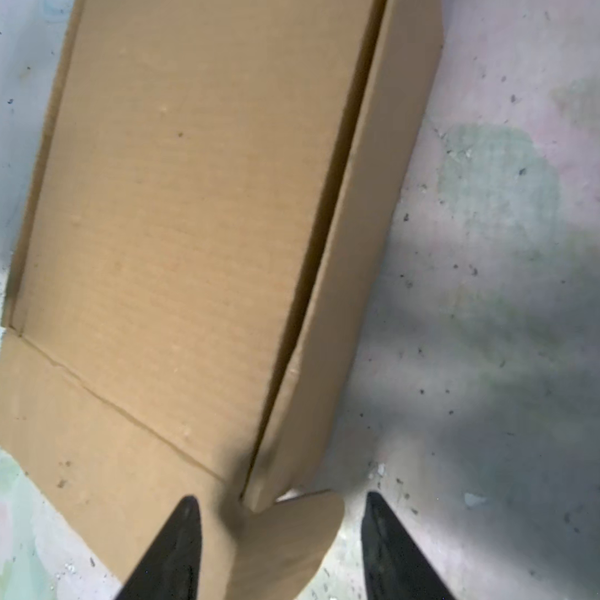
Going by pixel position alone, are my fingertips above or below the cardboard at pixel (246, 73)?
below
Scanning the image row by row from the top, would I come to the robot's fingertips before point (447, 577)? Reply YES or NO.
YES
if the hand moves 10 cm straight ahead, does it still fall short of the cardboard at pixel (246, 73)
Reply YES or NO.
NO
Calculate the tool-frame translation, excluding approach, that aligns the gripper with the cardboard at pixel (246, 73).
left by 0.7 cm and up by 9.5 cm
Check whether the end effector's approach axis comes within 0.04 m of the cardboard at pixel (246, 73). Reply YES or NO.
NO
